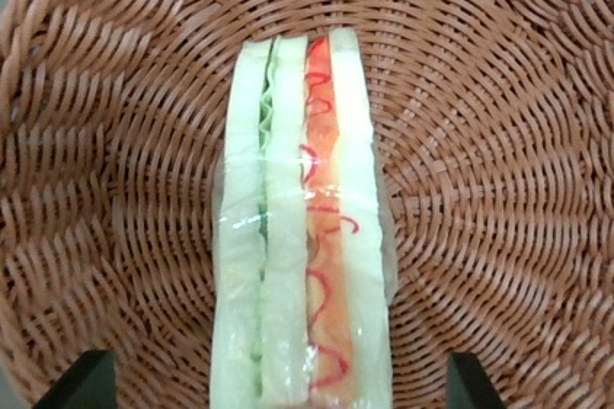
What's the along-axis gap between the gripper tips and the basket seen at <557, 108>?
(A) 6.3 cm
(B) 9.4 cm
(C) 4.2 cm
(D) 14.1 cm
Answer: B
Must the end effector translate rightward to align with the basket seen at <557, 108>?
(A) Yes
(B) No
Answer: A
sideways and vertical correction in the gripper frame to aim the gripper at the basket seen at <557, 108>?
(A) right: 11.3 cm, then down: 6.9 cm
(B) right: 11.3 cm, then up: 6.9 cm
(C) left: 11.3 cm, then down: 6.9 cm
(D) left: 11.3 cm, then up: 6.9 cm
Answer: B
